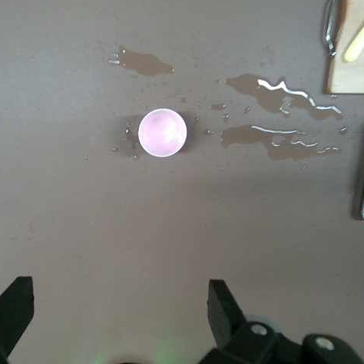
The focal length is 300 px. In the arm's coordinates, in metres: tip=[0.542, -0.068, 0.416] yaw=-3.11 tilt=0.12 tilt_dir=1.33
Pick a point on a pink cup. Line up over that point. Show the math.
Pink cup: pixel (162, 133)
Where the gripper would land: (142, 170)
Gap right in the picture ≈ 0.037 m
Gap up in the picture ≈ 0.073 m
Picture right, in the arm's axes = (cos(yaw), sin(yaw)) = (cos(-3.11), sin(-3.11)) = (-1.000, -0.032)
Picture up, in the arm's axes = (-sin(yaw), cos(yaw)) = (0.032, -1.000)
Move = gap right × picture right + gap up × picture up = 0.037 × (-1.000, -0.032) + 0.073 × (0.032, -1.000) = (-0.035, -0.074) m
Goal = tip + move = (0.542, -0.068) + (-0.035, -0.074) = (0.507, -0.142) m
Distance to move = √((-0.035)² + (-0.074)²) = 0.082 m
Lined up before moving (within 0.02 m)? 0.082 ≥ 0.02, so no
